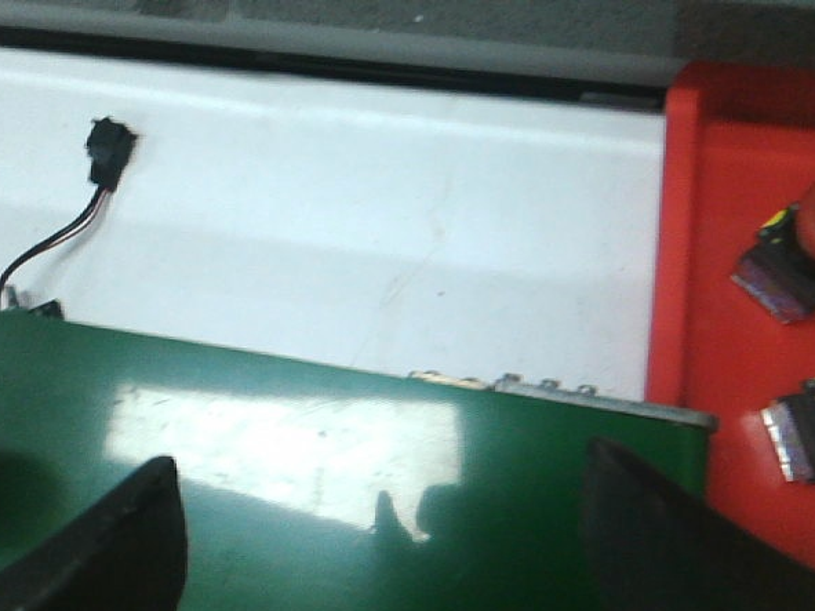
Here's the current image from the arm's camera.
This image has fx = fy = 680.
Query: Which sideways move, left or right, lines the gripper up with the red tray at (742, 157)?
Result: Right
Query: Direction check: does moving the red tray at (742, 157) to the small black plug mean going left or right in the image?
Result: Left
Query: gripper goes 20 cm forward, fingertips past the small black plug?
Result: No
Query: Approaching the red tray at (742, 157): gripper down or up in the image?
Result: Up
